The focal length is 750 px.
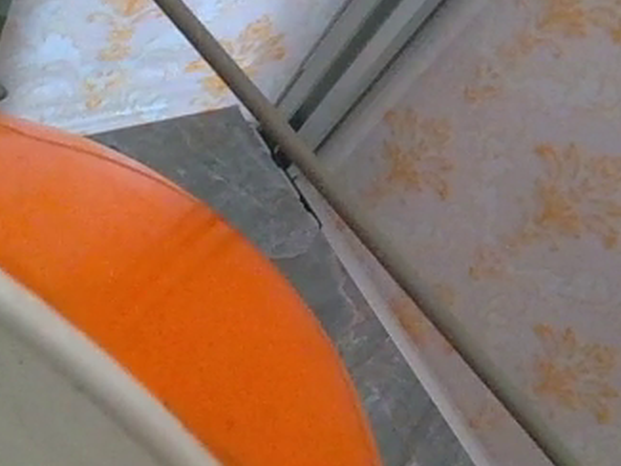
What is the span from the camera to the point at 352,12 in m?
0.369

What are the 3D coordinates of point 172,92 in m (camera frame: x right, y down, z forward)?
(-0.062, -0.064, 0.355)

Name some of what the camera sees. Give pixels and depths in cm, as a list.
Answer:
- orange bowl (167, 314): 6.3 cm

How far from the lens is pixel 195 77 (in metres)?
0.354

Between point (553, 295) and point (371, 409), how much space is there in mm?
112

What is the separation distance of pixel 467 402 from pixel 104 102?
0.255 metres

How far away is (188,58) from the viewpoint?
338 millimetres

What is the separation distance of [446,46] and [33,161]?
0.329m

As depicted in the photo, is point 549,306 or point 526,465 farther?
point 526,465

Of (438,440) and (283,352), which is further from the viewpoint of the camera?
(438,440)

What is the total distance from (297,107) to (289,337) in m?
0.345

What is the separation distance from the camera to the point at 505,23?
0.348m

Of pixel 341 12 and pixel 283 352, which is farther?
pixel 341 12

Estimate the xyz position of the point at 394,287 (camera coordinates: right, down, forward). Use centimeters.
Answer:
(5.0, 3.2, 44.0)

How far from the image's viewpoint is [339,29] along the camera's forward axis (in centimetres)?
37.8

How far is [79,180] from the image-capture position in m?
0.072

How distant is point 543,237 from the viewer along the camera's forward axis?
365 mm

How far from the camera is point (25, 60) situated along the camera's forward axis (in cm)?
27.9
